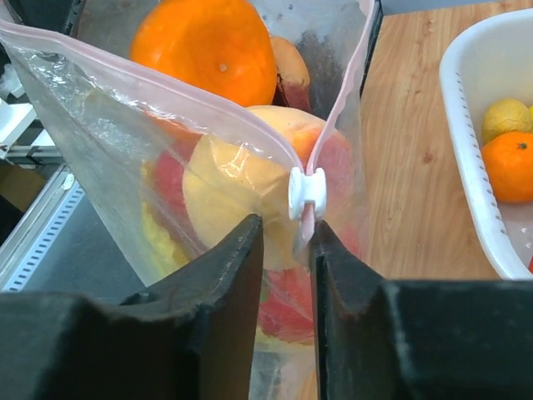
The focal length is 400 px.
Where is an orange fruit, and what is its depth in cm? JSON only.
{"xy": [517, 156], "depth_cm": 39.4}
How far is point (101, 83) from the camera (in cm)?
15.2
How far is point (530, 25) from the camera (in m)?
0.41
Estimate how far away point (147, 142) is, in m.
0.16
